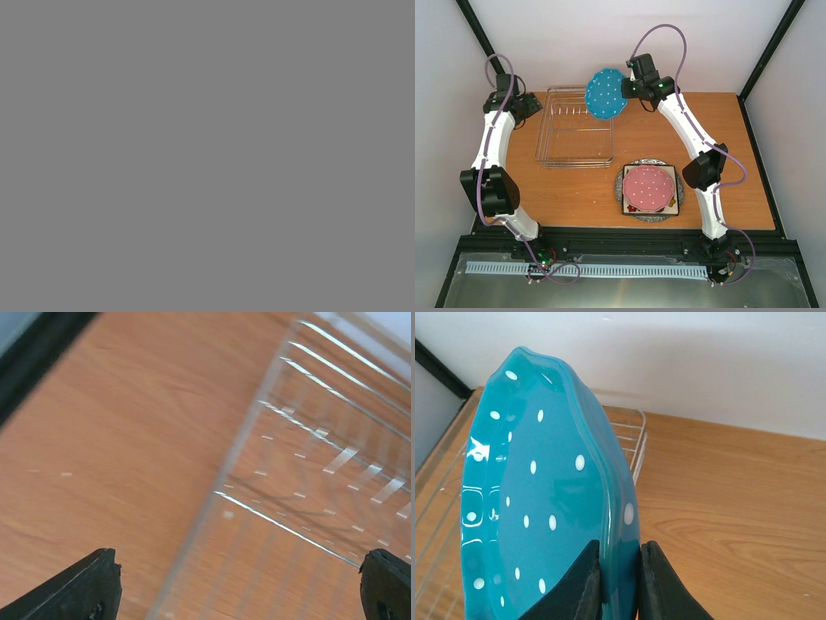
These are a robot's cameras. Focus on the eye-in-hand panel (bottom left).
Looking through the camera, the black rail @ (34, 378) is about 31.3 cm away.
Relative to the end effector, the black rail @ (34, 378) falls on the left.
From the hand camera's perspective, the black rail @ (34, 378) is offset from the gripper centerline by 0.7 cm up.
